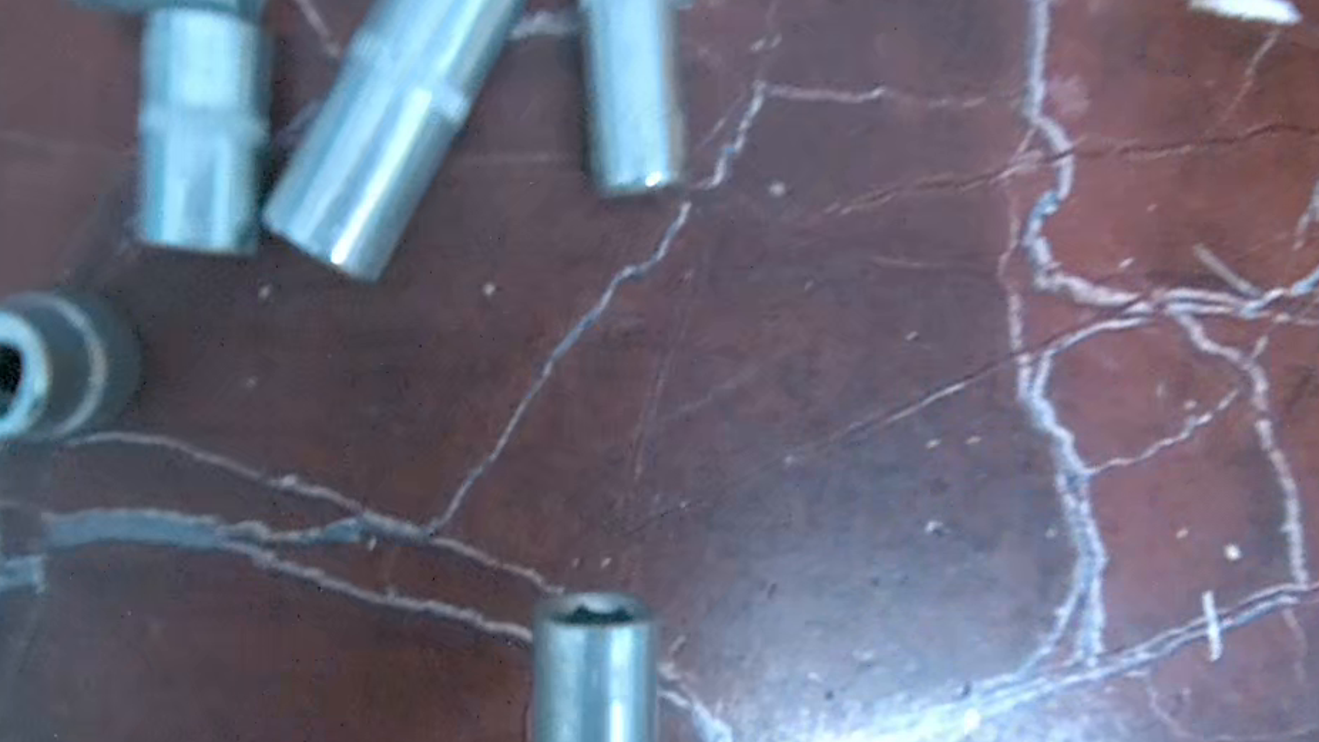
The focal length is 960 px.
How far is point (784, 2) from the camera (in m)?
0.12
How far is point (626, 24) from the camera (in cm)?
11.1
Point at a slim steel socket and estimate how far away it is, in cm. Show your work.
Location: (433, 34)
Opposite edges: (364, 22), (479, 83)
Size in the image = √((479 − 364)² + (83 − 22)²) = 130 px
Actual size ≈ 1.4 cm
Depth = focal length × actual size / size in the image = 960 × 1.4 / 130 = 10.3 cm
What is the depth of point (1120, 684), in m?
0.13
